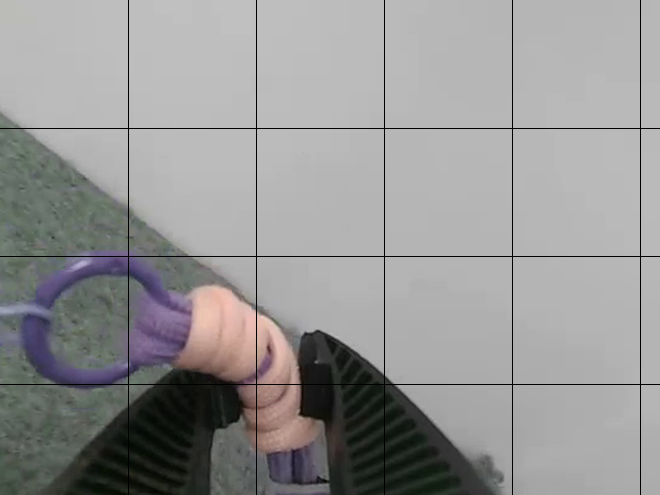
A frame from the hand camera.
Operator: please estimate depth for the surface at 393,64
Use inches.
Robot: ~16.5 inches.
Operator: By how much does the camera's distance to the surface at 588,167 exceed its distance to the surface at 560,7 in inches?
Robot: ~2.8 inches.
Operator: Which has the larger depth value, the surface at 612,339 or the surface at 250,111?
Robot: The surface at 612,339.
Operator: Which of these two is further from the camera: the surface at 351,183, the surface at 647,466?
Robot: The surface at 647,466.
